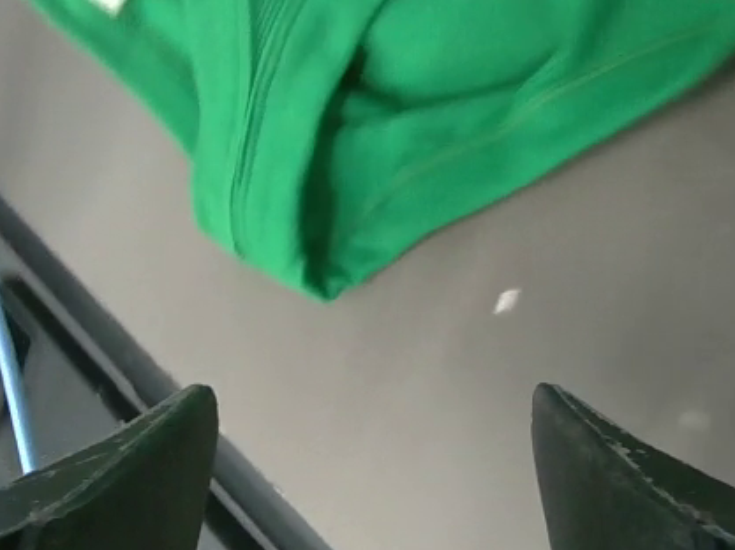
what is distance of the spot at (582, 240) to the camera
19.3 centimetres
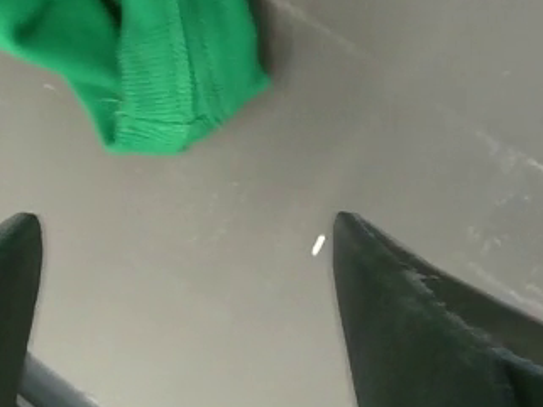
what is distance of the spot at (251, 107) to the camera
23.5 centimetres
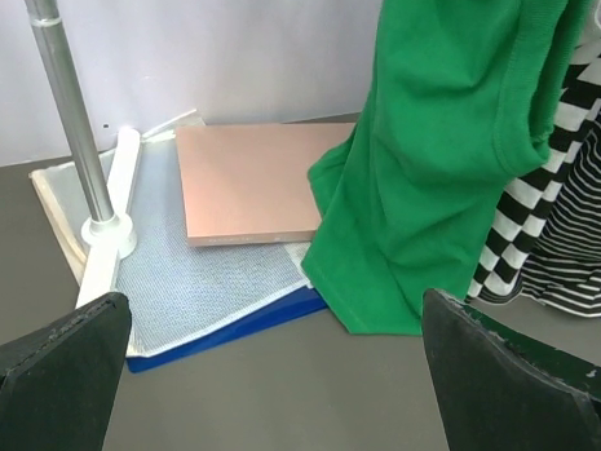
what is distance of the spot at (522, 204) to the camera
46.6 centimetres
